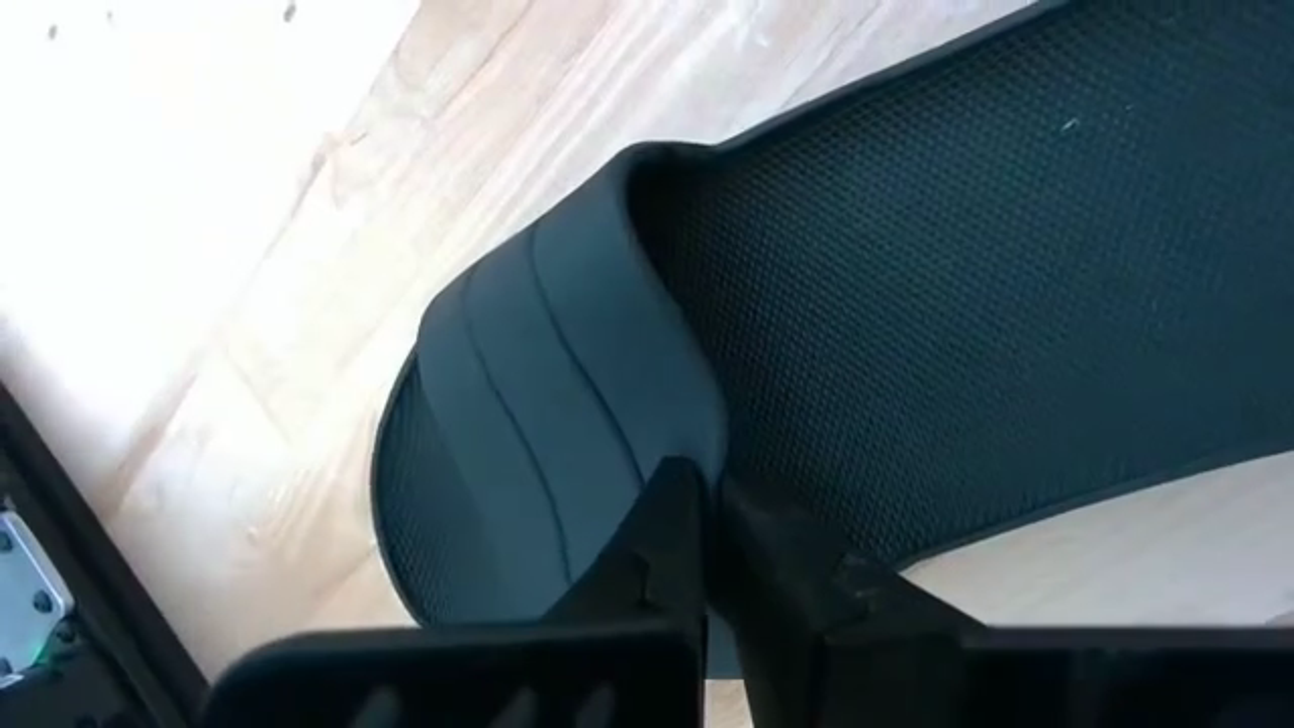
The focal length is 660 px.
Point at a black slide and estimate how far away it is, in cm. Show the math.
Position in the image: (922, 304)
Opposite edges: (788, 116), (922, 555)
Size in the image = sqrt((922 - 788)**2 + (555 - 116)**2) = 459 px
Actual size ~ 9.4 cm
Depth = focal length * actual size / size in the image = 660 * 9.4 / 459 = 13.5 cm
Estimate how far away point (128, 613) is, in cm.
26.4
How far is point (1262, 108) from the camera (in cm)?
10.6
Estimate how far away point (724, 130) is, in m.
0.151
